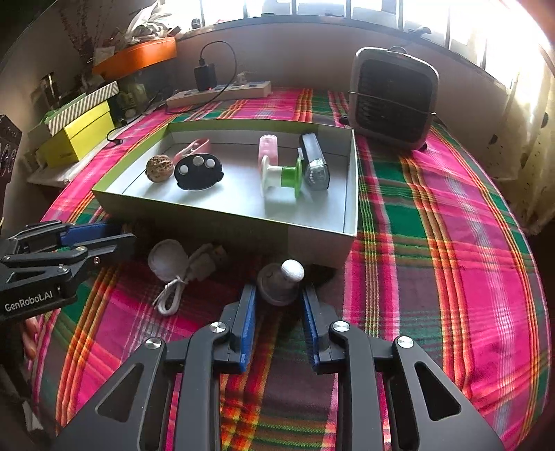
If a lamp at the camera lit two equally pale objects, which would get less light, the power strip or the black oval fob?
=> The power strip
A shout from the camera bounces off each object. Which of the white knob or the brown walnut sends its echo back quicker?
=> The white knob
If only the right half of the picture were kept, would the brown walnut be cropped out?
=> Yes
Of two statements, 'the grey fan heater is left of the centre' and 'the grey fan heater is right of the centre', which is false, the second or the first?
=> The first
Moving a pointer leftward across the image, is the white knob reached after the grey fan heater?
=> Yes
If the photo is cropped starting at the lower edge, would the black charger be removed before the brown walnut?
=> No
